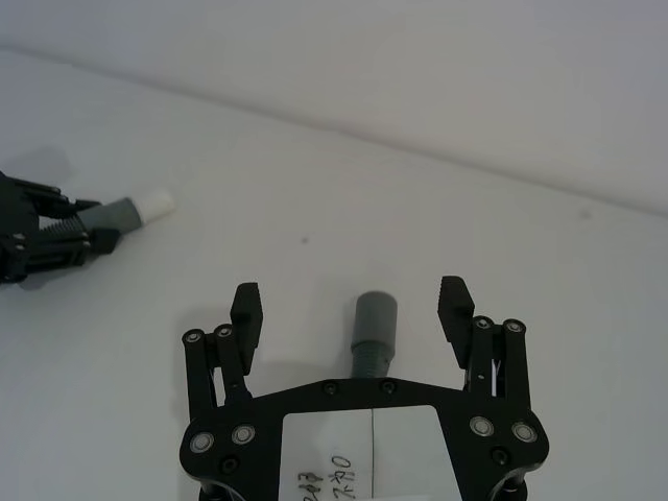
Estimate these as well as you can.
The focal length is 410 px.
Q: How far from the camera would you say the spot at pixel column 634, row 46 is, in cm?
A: 32.7cm
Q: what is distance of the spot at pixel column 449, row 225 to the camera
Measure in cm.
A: 38.1cm
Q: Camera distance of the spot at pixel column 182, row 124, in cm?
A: 42.8cm
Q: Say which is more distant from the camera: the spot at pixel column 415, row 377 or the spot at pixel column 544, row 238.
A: the spot at pixel column 544, row 238
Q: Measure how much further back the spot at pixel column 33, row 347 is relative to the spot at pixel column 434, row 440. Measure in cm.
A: 15.2cm
